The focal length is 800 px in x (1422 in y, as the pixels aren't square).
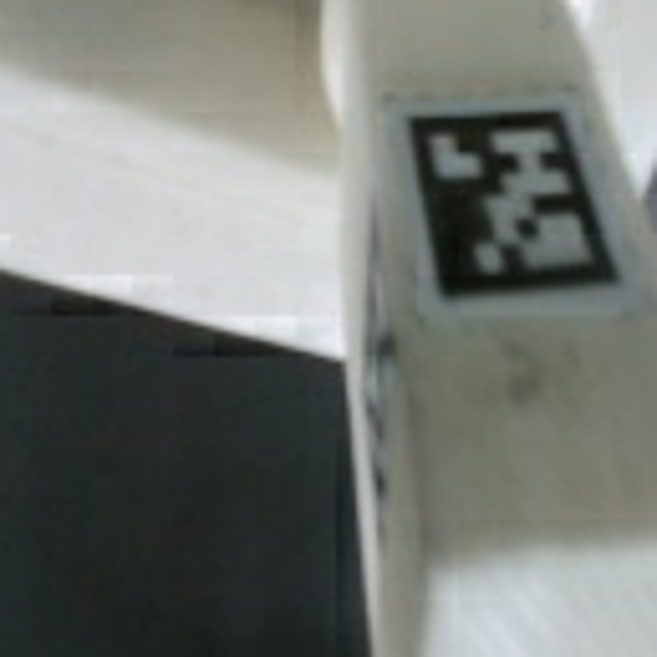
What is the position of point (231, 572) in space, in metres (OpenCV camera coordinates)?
(-0.029, 0.042, 0.252)

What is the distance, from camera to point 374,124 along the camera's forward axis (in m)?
0.097

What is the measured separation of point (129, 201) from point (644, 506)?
10.4 centimetres

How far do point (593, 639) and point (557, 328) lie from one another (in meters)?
0.018

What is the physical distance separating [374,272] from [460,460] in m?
0.024

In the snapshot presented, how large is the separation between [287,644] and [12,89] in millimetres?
158

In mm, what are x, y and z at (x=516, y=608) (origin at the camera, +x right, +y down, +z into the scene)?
(16, 14, 67)

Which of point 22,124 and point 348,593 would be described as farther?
point 348,593

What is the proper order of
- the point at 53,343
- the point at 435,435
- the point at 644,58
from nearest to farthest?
the point at 435,435 → the point at 644,58 → the point at 53,343

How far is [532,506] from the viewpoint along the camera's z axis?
68mm

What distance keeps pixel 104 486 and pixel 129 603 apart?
34mm

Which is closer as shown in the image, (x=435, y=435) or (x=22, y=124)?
(x=435, y=435)

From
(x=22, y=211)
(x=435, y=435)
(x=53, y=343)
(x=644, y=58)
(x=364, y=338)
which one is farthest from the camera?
(x=53, y=343)

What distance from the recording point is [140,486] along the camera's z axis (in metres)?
0.234

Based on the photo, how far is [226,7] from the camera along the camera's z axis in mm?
156

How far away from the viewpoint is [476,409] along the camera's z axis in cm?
7.3

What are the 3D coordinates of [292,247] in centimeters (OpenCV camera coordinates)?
(-0.7, -0.9, 15.1)

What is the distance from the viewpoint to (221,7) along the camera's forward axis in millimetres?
156

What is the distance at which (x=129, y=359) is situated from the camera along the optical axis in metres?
0.212

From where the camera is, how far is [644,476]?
0.227ft

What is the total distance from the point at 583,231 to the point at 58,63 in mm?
93

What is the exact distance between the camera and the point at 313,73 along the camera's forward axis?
0.153 metres

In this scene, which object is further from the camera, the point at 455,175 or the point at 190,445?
the point at 190,445
